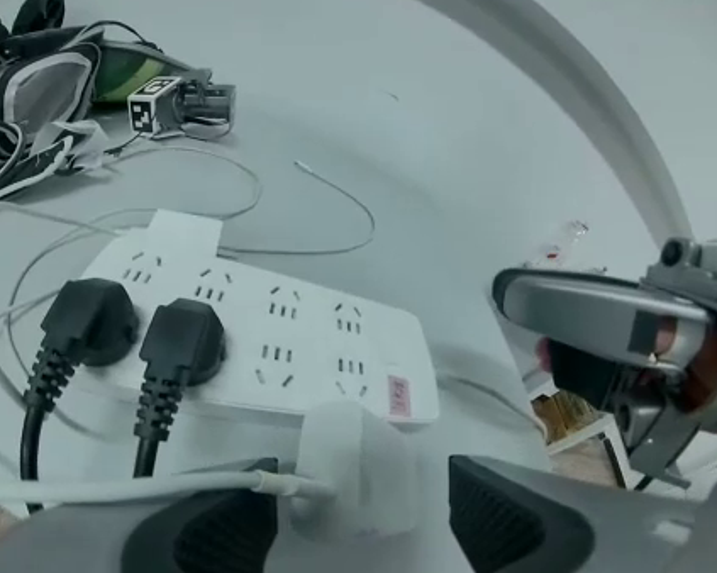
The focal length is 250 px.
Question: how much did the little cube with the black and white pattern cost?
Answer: can't tell from the photo

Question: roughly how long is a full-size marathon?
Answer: a marathon is about 42.2 kilometres long.

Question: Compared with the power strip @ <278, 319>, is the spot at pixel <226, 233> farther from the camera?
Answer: yes

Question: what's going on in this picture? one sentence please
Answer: a gripper is at a white power strip on a pale table, with two black plugs in it, a white plug between the jaws and loose cables around.

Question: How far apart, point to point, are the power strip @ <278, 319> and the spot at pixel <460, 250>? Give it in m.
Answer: 0.503 meters

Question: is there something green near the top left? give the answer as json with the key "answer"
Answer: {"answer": "yes"}

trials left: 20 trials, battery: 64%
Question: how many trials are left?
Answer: there are 20 trials left.

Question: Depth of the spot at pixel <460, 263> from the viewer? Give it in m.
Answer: 0.484 meters

